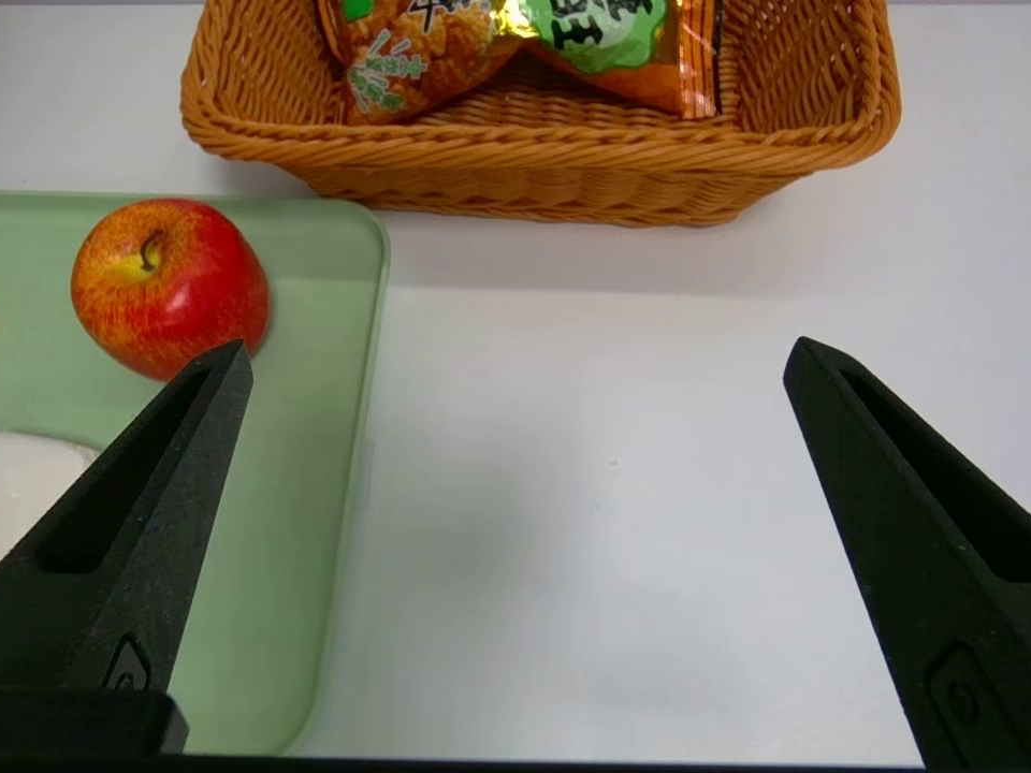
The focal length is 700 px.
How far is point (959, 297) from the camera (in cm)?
32.7
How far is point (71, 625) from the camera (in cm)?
6.6
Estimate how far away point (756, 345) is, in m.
0.324
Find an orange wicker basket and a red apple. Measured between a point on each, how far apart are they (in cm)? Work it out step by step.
Orange wicker basket: pixel (538, 151), depth ≈ 26.8 cm
Red apple: pixel (171, 288), depth ≈ 27.6 cm
Offset across the image ≈ 15.4 cm
Depth offset = 27.6 - 26.8 = 0.8 cm
Straight-line distance = sqrt(offset across the image^2 + depth offset^2) = sqrt(15.4^2 + 0.8^2) = 15.4 cm
